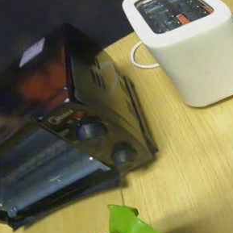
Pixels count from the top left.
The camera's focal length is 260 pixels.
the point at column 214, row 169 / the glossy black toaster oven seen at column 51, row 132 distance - 21.6 centimetres.
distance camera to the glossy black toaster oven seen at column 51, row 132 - 28.5 centimetres.
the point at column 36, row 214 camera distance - 42.2 centimetres.
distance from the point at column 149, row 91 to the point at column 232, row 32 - 23.6 centimetres.
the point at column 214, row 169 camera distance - 33.2 centimetres.
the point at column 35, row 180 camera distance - 45.8 centimetres.
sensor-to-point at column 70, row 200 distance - 40.2 centimetres.
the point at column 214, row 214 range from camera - 29.0 centimetres.
